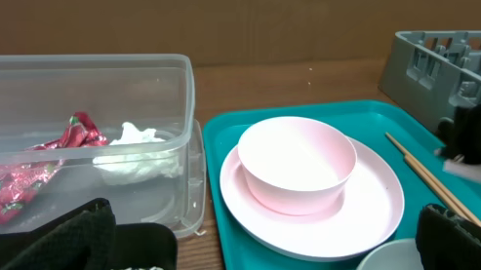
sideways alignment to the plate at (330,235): 5.7cm to the right
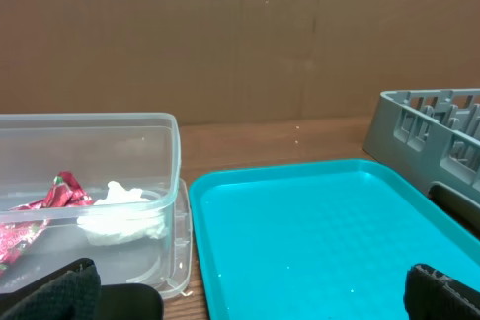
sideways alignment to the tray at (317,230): 7.5cm to the right
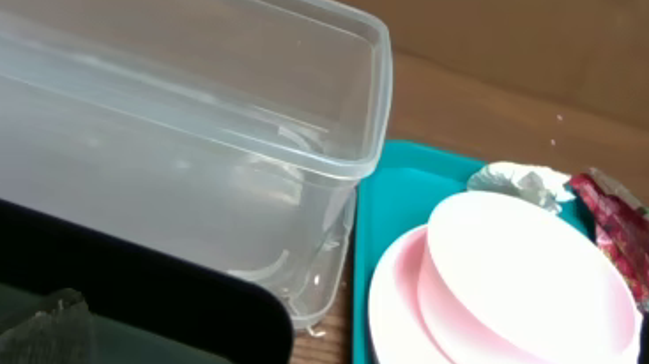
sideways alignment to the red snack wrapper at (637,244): 18.8cm to the right
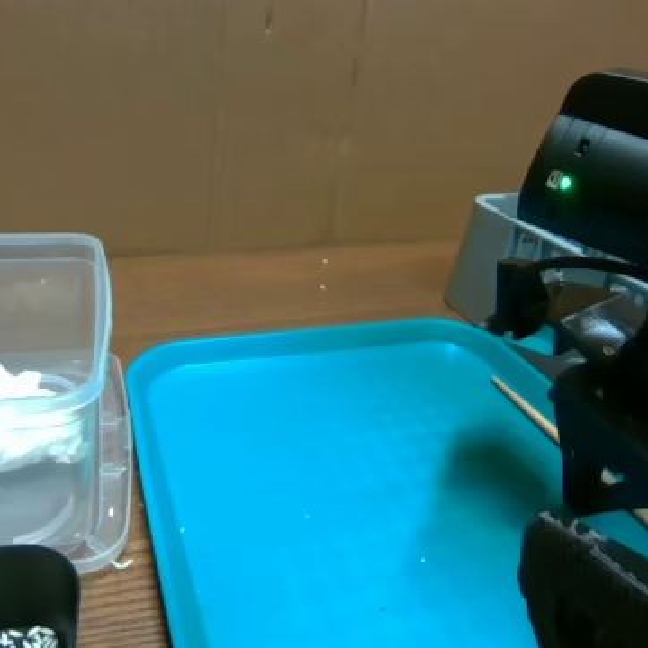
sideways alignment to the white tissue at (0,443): 9.8cm to the left
